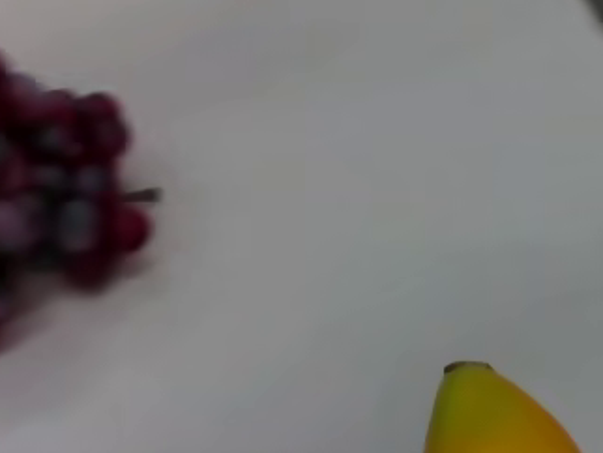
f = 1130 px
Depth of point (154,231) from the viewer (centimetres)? Close to 43.6 centimetres.
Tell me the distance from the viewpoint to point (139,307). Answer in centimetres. Maybe 40.7 centimetres.
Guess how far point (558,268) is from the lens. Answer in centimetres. 44.0 centimetres from the camera.
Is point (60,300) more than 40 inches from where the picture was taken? No.
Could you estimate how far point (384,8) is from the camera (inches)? Around 21.9 inches.
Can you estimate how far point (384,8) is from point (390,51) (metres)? That's roughly 0.034 metres.
